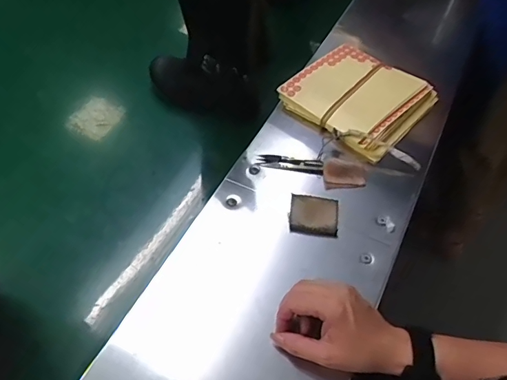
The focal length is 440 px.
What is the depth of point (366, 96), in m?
0.661
